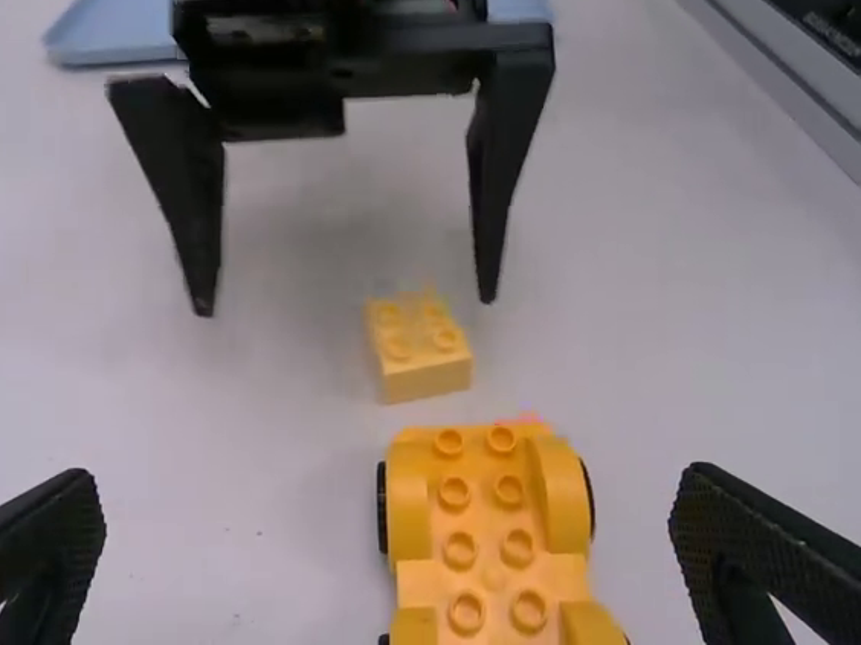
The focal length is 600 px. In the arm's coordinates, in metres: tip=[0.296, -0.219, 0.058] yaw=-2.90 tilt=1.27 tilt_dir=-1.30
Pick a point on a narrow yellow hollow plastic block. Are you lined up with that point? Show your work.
Narrow yellow hollow plastic block: at (422, 348)
Spot straight below the gripper: (418, 637)
Offset right in the picture ≈ 0.005 m
Offset up in the picture ≈ 0.097 m
Picture right, in the arm's axes = (cos(yaw), sin(yaw)) = (cos(-2.90), sin(-2.90)) = (-0.971, -0.239)
Picture up, in the arm's axes = (-sin(yaw), cos(yaw)) = (0.239, -0.971)
Move = offset right × picture right + offset up × picture up = 0.005 × (-0.971, -0.239) + 0.097 × (0.239, -0.971) = (0.018, -0.095) m
Goal = tip + move = (0.296, -0.219) + (0.018, -0.095) = (0.314, -0.314) m
Distance to move = √(0.018² + (-0.095)²) = 0.097 m
Lined up (within 0.02 m)? 0.097 ≥ 0.02, so no
